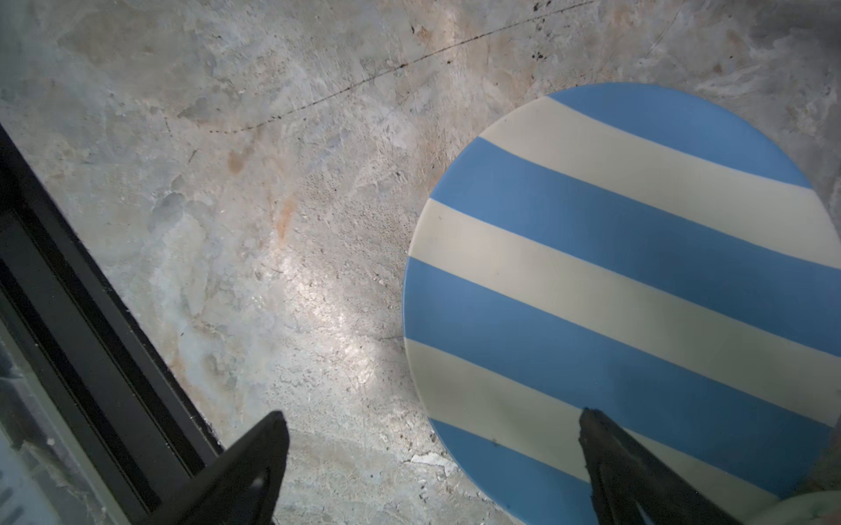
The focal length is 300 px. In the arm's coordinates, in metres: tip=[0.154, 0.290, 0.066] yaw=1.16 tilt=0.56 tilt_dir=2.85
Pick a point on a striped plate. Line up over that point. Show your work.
Striped plate: pixel (637, 295)
Spot straight below the gripper: (437, 378)
Offset right in the image ≈ 0.100 m
Offset up in the image ≈ 0.037 m
Image right, in the arm's axes = (cos(yaw), sin(yaw)) = (cos(1.16), sin(1.16)) = (0.399, 0.917)
Image up, in the arm's axes = (-sin(yaw), cos(yaw)) = (-0.917, 0.399)
Move = offset right × image right + offset up × image up = 0.100 × (0.399, 0.917) + 0.037 × (-0.917, 0.399) = (0.006, 0.106) m
Target = tip + move = (0.154, 0.290) + (0.006, 0.106) = (0.160, 0.396) m
Distance to move = √(0.006² + 0.106²) = 0.106 m
Lined up before the move (within 0.02 m)? 0.106 ≥ 0.02, so no
